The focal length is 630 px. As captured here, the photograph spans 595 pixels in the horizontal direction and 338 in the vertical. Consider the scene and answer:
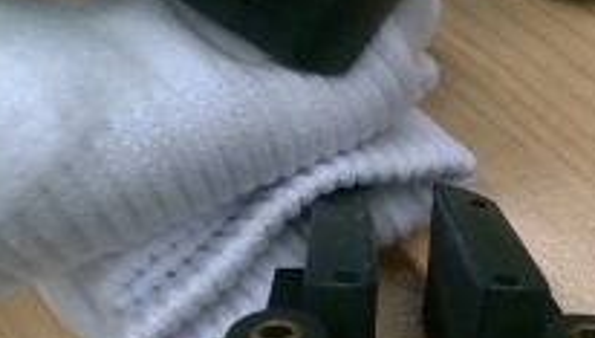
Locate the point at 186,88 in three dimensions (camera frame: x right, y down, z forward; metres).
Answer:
(-0.014, -0.010, 0.083)

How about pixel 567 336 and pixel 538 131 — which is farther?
pixel 538 131

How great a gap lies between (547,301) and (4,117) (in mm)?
65

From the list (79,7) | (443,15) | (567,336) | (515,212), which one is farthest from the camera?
(443,15)

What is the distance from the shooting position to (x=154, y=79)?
0.083 metres

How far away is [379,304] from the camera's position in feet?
0.317

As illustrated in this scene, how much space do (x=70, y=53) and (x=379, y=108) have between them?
0.138 ft

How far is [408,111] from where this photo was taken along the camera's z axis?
0.104 m

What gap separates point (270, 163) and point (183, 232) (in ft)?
0.054

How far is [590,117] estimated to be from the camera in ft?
0.409

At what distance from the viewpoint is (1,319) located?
122mm

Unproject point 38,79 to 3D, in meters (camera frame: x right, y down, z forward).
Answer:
(-0.030, -0.010, 0.077)

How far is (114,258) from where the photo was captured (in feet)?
0.296

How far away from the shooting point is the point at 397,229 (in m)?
0.100

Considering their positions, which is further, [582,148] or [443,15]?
[443,15]

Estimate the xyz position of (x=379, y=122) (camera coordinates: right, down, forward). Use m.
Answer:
(0.013, -0.007, 0.095)

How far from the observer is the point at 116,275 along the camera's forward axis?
3.57 inches

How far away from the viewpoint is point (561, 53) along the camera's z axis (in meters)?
0.134

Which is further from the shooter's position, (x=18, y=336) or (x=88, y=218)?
(x=18, y=336)

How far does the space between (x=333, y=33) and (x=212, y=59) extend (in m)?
0.017

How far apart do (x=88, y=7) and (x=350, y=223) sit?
0.150ft

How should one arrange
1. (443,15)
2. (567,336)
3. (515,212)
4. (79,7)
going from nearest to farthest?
1. (567,336)
2. (79,7)
3. (515,212)
4. (443,15)

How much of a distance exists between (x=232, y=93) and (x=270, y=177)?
0.014m
